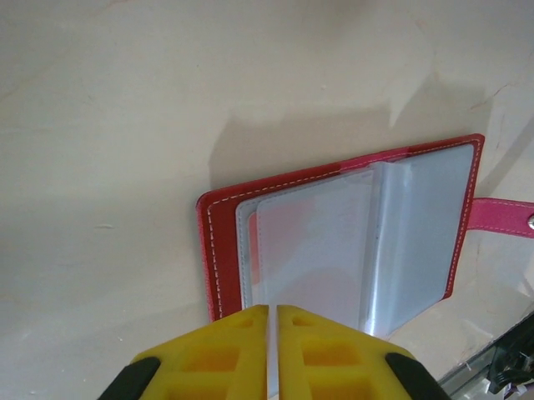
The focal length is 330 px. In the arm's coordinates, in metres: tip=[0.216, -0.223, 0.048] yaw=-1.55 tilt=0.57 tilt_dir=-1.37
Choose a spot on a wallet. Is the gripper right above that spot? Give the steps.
Wallet: at (353, 241)
Going straight down, the gripper lands at: (233, 279)
Offset right in the image: about 0.053 m
Offset up in the image: about 0.001 m
Image right, in the arm's axes = (cos(yaw), sin(yaw)) = (cos(-1.55), sin(-1.55)) = (0.021, -1.000)
Image up, in the arm's axes = (-sin(yaw), cos(yaw)) = (1.000, 0.021)
Move = offset right * image right + offset up * image up = 0.053 * (0.021, -1.000) + 0.001 * (1.000, 0.021) = (0.002, -0.053) m
Target = tip + move = (0.216, -0.223) + (0.002, -0.053) = (0.218, -0.276) m
Length of the move = sqrt(0.002^2 + (-0.053)^2) = 0.053 m
Lined up (within 0.02 m)? 0.053 >= 0.02, so no
